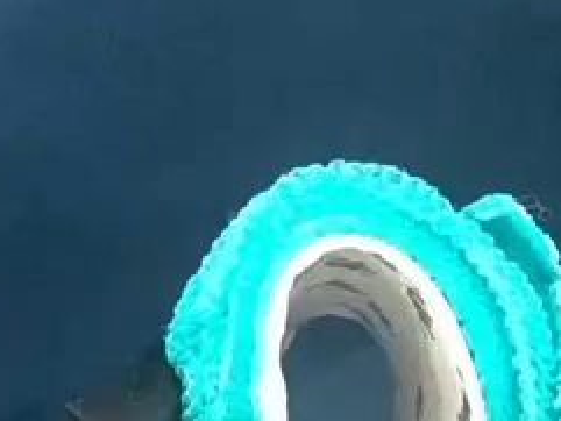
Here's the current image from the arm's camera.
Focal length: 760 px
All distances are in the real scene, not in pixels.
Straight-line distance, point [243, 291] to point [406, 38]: 86 mm.
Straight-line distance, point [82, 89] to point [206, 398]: 73 mm.
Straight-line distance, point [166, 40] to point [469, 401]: 80 mm.
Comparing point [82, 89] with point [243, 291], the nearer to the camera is point [243, 291].
